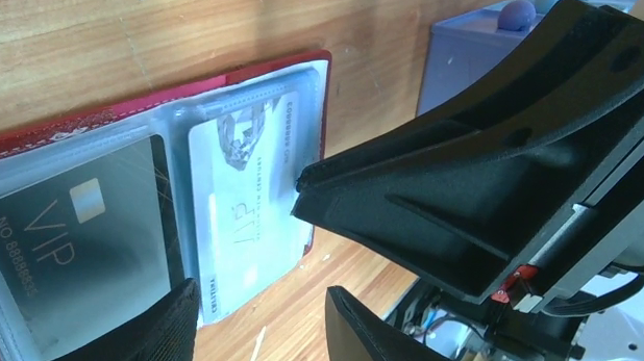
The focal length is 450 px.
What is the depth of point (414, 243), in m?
0.178
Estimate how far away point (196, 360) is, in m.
0.210
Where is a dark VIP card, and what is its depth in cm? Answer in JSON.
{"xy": [80, 232], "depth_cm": 12.3}
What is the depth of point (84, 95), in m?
0.119
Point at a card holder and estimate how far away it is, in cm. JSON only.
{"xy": [83, 187], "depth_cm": 11.8}
